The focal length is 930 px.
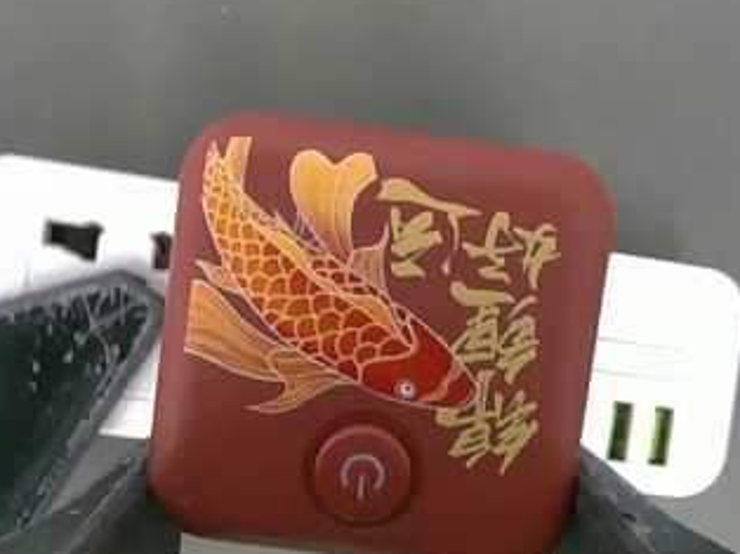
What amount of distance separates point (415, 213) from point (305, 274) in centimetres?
1.6

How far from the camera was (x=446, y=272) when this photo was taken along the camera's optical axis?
0.119m

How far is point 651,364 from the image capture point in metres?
0.180

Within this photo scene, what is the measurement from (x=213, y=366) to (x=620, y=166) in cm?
14.6

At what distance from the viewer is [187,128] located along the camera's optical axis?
0.258 meters

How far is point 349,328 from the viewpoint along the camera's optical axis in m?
0.119

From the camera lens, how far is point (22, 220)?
189mm

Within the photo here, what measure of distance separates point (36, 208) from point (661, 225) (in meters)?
0.147

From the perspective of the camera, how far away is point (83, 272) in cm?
18.9

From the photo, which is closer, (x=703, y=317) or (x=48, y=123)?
(x=703, y=317)

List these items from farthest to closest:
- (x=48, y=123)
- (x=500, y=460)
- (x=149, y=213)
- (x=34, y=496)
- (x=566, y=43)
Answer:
1. (x=48, y=123)
2. (x=566, y=43)
3. (x=149, y=213)
4. (x=34, y=496)
5. (x=500, y=460)

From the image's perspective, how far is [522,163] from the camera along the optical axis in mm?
121

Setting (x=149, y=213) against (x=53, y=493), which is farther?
(x=149, y=213)

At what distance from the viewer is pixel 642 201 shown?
0.762ft

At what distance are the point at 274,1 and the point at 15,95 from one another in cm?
8.1

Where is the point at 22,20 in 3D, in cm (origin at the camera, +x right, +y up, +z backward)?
(-9.8, 7.2, -26.7)

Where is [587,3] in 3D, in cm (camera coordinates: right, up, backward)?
(5.5, 6.8, -23.4)

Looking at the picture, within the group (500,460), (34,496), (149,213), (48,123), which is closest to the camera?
(500,460)

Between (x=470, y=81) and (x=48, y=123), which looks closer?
(x=470, y=81)

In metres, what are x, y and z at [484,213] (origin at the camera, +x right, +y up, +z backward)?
(0.015, 0.008, -0.119)

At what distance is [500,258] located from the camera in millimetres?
119

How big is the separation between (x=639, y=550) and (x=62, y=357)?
111mm
